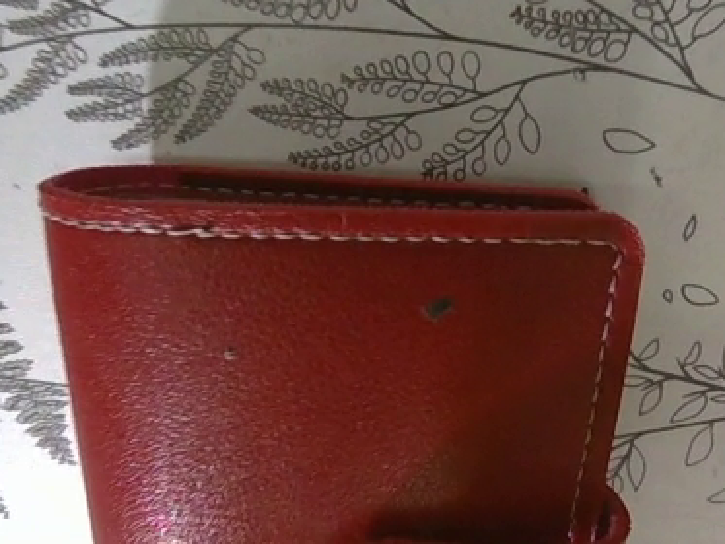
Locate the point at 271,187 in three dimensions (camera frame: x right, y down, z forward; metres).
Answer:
(-0.012, -0.011, 0.105)

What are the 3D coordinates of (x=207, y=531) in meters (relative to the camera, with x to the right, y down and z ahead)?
(-0.021, 0.035, 0.099)

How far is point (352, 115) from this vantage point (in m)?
0.104

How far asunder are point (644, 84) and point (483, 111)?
20 millimetres

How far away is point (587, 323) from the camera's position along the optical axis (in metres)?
0.089

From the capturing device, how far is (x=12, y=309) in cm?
12.2

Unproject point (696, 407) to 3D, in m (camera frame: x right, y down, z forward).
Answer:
(0.049, 0.020, 0.108)

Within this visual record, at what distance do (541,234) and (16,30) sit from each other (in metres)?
0.076

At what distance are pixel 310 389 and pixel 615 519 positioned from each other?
0.047m

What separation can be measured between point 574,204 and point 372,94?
0.030 metres

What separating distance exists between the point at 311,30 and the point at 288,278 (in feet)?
0.112

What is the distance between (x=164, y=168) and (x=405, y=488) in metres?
0.055

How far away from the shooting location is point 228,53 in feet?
0.341

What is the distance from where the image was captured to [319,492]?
0.314ft

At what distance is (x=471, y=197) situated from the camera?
3.99 inches

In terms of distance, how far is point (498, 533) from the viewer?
0.097 meters

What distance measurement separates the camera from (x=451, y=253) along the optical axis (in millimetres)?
87

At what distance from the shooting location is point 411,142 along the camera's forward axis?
0.103 m
